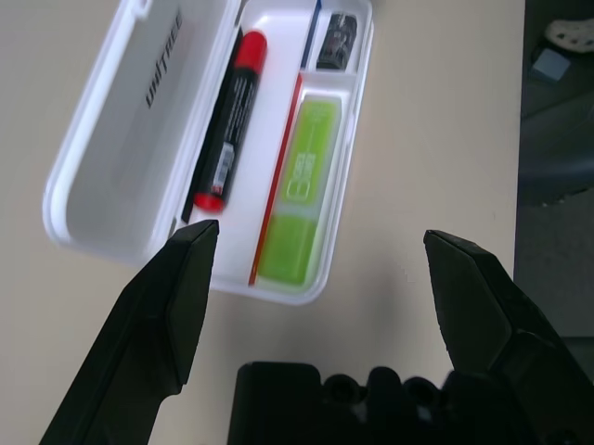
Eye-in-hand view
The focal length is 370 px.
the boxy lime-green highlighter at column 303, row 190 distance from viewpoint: 19.8 centimeters
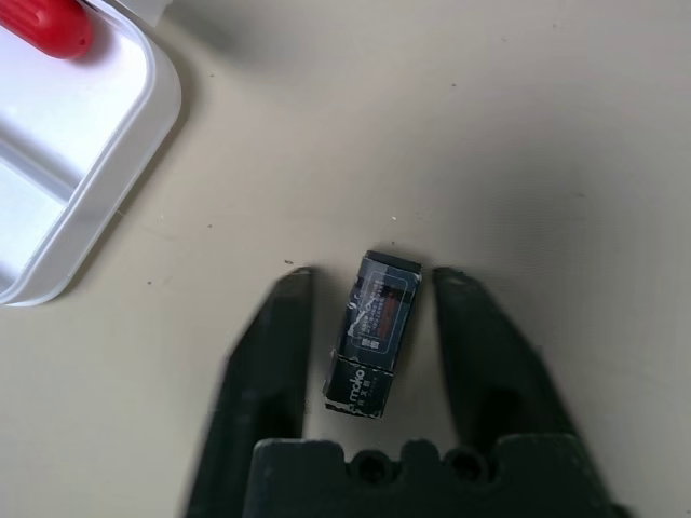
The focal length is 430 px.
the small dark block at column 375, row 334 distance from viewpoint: 11.0 centimeters
